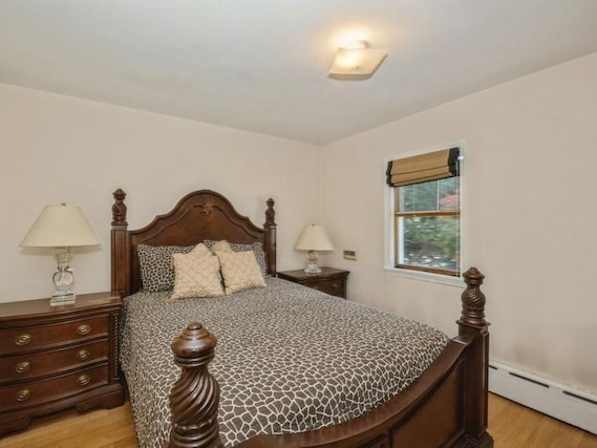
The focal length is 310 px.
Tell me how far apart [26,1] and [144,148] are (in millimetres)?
1437

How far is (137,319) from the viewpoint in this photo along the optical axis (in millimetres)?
1928

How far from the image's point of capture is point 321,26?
1.63 m

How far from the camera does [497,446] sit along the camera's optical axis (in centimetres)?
185

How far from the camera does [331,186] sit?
395 cm

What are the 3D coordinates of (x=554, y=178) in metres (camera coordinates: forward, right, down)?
(2.16, 1.73, -0.31)

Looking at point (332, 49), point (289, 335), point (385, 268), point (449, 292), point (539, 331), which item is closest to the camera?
point (289, 335)

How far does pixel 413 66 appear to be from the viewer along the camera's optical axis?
2.08 metres

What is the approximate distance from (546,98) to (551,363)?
182 centimetres

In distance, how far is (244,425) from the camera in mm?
921

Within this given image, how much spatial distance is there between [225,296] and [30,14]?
6.61 feet

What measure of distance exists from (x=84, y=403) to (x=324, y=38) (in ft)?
9.09

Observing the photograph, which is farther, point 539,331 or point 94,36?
point 539,331

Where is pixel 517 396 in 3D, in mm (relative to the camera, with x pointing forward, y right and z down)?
(2289, 1577, 1242)

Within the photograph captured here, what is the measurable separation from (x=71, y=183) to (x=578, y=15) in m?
3.46

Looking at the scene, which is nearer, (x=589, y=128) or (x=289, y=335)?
(x=289, y=335)

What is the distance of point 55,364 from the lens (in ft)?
6.34

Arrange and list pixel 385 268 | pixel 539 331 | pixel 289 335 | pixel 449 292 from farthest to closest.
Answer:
pixel 385 268, pixel 449 292, pixel 539 331, pixel 289 335

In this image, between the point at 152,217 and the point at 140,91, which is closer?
the point at 140,91

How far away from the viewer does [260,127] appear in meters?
3.32

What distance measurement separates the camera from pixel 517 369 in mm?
2328

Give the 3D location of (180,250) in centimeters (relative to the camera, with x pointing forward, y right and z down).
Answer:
(271, -106, 24)

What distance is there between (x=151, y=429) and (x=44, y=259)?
76.6 inches
